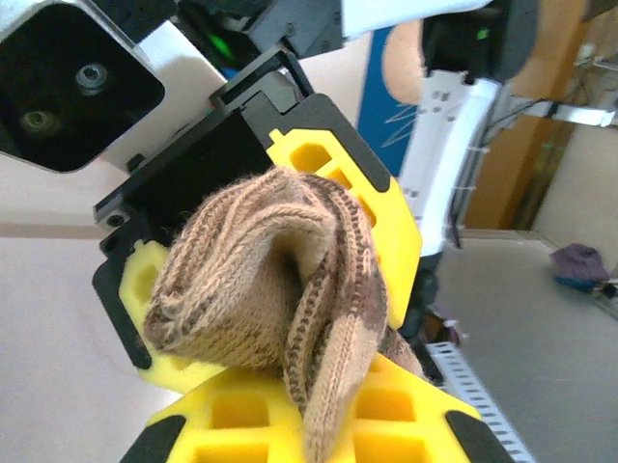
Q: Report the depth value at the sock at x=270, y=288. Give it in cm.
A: 6.8 centimeters
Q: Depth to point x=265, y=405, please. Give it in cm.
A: 7.3 centimeters
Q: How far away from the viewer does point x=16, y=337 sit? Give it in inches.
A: 17.2 inches
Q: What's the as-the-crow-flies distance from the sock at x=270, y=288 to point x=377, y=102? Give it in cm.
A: 67.9 centimeters
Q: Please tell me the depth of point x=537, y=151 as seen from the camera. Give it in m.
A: 1.049 meters
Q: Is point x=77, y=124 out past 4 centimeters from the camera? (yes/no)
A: yes
